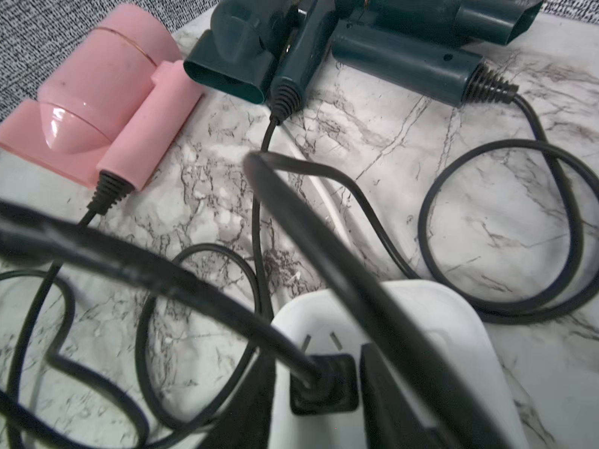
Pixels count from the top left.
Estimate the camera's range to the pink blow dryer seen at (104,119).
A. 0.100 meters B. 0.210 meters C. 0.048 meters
B
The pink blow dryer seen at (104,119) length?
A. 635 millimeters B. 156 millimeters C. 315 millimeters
B
